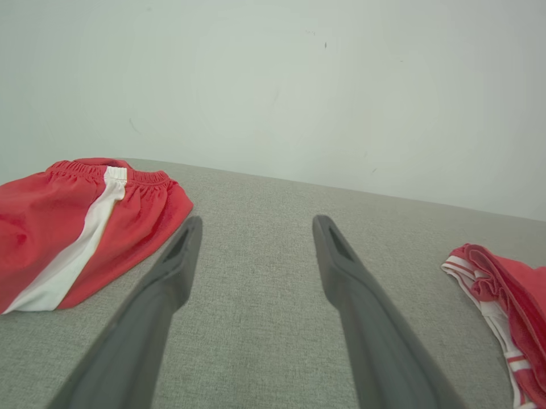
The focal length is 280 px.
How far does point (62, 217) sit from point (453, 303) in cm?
37.6

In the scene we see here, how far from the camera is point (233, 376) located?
188 mm

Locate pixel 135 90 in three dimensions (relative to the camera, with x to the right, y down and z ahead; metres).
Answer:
(-0.307, -0.255, 0.598)

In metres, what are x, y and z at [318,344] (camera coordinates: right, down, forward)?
(0.037, 0.114, 0.219)

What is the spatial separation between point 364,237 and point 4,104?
0.84 meters

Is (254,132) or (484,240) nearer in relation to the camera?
(484,240)

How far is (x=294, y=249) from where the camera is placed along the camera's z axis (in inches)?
12.23

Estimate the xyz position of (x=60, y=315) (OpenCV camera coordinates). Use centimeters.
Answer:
(-16.9, 8.8, 19.8)

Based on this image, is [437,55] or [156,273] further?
[437,55]

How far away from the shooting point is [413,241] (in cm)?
38.0

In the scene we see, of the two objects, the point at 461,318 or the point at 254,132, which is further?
the point at 254,132

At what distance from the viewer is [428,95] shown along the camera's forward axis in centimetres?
62.5

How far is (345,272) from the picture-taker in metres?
0.08

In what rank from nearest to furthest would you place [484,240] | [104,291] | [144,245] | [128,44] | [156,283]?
1. [156,283]
2. [104,291]
3. [144,245]
4. [484,240]
5. [128,44]

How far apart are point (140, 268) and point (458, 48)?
722mm

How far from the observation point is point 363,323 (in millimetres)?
71

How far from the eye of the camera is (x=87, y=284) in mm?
212

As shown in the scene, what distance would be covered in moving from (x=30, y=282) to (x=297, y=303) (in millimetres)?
217

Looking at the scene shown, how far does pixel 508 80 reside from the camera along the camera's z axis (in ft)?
2.02

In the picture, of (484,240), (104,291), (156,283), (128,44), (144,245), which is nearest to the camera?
(156,283)

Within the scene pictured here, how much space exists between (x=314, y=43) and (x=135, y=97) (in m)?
0.41

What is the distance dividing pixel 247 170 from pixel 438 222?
417 mm

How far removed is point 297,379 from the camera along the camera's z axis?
195mm
